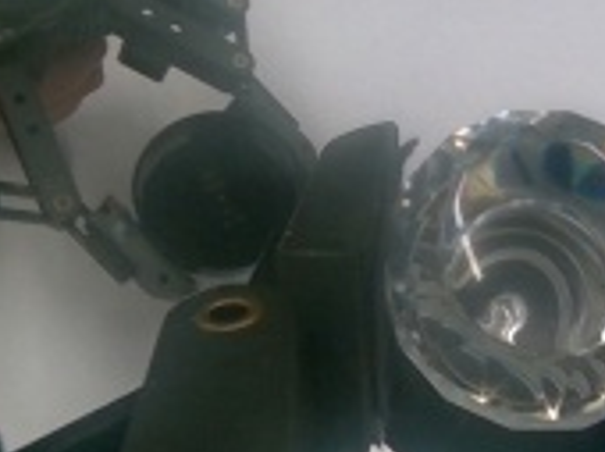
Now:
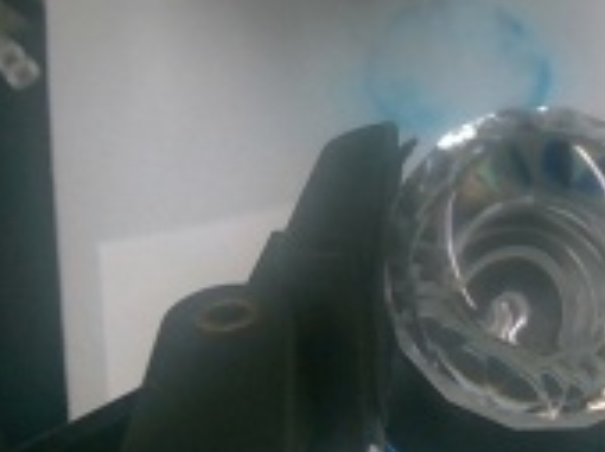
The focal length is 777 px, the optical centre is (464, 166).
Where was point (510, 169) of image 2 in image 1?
moved
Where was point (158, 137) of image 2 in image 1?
[41, 400]
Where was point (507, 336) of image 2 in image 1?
moved
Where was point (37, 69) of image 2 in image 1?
out of view
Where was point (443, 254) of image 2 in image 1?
moved
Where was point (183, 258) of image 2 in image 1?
out of view
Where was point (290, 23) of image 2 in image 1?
[151, 306]
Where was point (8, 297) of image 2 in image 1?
out of view
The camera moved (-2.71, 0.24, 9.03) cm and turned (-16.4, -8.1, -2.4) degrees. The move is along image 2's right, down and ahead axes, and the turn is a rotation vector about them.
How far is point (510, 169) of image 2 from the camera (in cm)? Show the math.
In image 1: it moved, so can't triangulate
Depth by eye ~ 8.9 cm
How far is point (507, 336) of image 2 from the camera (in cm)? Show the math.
In image 1: it moved, so can't triangulate
Depth by eye ~ 8.4 cm
